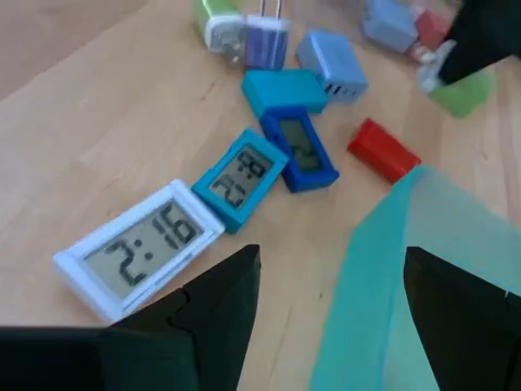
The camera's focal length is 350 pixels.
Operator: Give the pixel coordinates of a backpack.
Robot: not in the image
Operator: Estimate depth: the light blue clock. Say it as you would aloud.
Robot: twenty-one centimetres
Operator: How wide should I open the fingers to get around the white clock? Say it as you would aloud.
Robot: four centimetres
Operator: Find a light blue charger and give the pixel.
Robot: (x=330, y=63)
